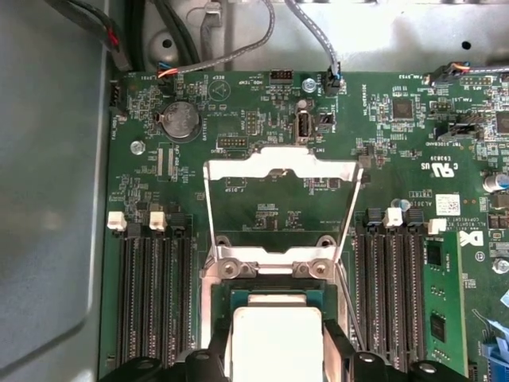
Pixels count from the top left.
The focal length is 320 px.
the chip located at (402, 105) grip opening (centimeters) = 1.1
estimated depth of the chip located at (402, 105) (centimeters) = 17.3
